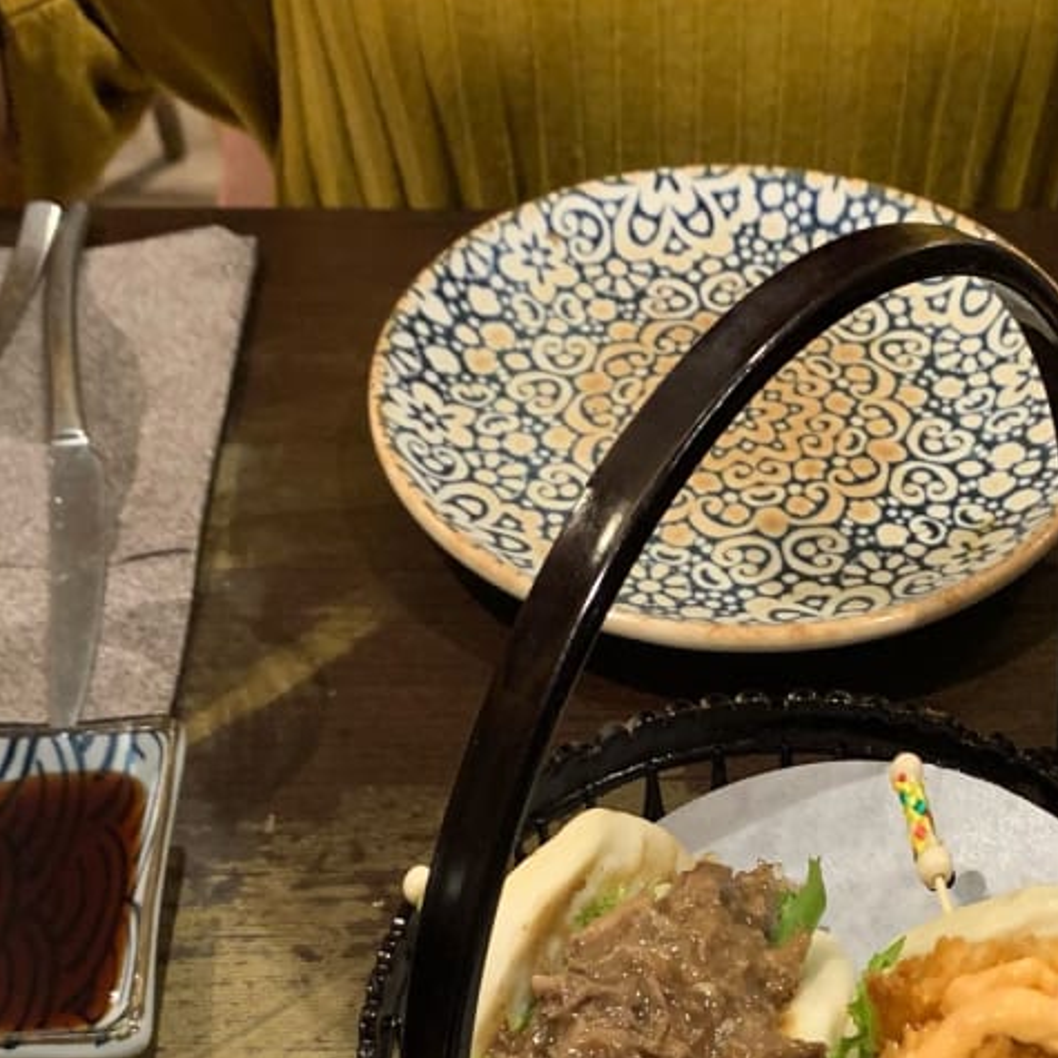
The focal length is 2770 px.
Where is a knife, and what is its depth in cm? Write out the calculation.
Pixel: (70, 488)
Edge pixels: (70, 208), (74, 720)
Size in the image = √((74 - 70)² + (720 - 208)²) = 512 px
True size ≈ 14.3 cm
Depth = focal length · true size / size in the image = 2770 · 14.3 / 512 = 77.4 cm
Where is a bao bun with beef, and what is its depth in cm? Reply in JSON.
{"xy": [635, 1054], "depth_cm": 56.5}
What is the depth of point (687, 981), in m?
0.58
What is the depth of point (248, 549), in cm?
78.6
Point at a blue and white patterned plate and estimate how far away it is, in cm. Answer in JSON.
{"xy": [785, 482], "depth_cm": 78.8}
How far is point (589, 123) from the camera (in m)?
0.96
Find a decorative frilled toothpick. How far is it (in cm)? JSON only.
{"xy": [941, 887], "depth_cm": 61.3}
